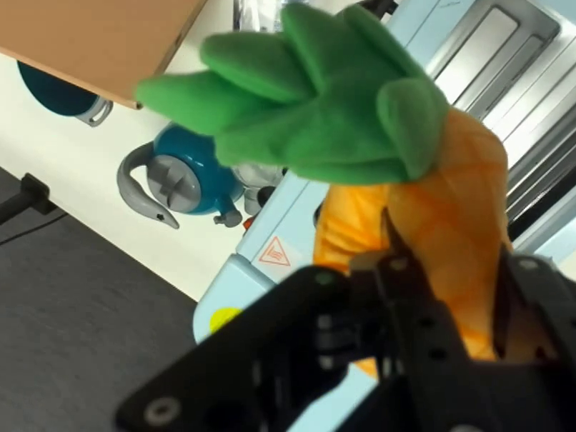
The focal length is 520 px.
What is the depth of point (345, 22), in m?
0.162
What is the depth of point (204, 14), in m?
0.571
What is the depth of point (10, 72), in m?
0.705
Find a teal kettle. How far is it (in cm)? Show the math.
Pixel: (196, 188)
Edge pixels: (126, 157), (236, 200)
Apparent span = √((236 − 126)² + (200 − 157)²) = 118 px
Real span ≈ 13.0 cm
Distance = focal length × real span ÷ apparent span = 520 × 13.0 ÷ 118 = 57.3 cm
